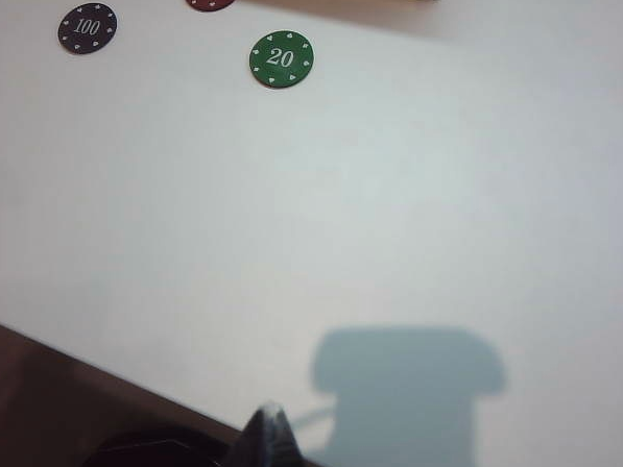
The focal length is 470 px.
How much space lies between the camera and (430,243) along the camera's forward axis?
242mm

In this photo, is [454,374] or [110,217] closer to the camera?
[454,374]

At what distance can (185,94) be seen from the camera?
285 mm

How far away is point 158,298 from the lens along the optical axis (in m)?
0.25

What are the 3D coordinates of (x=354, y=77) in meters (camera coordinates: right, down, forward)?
(0.025, -0.091, 0.276)

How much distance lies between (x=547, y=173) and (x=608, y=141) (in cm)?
3.8

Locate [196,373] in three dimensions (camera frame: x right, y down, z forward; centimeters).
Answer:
(-5.6, 6.9, 23.5)

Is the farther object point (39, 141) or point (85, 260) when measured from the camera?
point (39, 141)

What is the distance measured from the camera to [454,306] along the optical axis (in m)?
0.23

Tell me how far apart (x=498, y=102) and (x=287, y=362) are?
18.0cm

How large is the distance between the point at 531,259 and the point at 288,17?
0.20 m

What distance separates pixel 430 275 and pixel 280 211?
85 mm

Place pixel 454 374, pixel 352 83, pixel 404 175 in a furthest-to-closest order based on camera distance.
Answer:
pixel 352 83
pixel 404 175
pixel 454 374

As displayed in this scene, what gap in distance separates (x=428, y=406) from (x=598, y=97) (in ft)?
0.61

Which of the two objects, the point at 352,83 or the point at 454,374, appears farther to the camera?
the point at 352,83

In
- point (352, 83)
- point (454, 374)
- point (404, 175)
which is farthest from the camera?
point (352, 83)

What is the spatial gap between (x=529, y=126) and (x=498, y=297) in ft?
0.32

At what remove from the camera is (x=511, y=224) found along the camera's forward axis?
0.789 ft

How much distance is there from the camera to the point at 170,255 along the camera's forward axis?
0.26m

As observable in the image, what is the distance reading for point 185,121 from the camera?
279 mm

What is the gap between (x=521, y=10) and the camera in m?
0.28

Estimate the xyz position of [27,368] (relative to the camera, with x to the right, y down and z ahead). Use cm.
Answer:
(-14.7, 7.0, 24.9)

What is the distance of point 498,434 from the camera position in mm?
213
